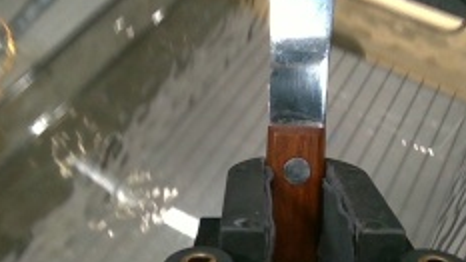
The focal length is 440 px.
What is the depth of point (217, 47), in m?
0.274
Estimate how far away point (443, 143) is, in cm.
24.5
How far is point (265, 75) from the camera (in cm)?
26.8
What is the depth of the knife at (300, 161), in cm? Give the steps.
Physical span ≈ 1.2 cm
Edges: (267, 160), (323, 162)
Span in the image = sqrt((323 - 267)^2 + (162 - 160)^2) = 56 px
Distance = focal length * physical span / span in the image = 440 * 1.2 / 56 = 9.4 cm
